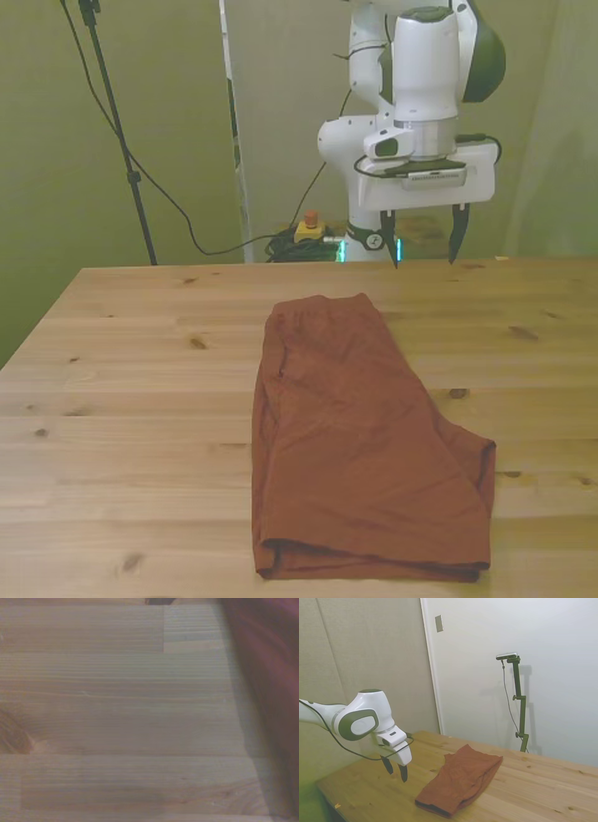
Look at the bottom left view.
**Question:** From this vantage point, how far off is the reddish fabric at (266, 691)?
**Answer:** That's 248 millimetres.

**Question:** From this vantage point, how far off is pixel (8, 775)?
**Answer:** That's 255 millimetres.

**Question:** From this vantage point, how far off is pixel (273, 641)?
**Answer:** That's 253 millimetres.

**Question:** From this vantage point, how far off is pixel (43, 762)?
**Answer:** That's 255 millimetres.

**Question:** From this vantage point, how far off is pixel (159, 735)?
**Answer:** That's 253 millimetres.

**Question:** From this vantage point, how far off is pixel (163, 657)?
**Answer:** That's 263 millimetres.

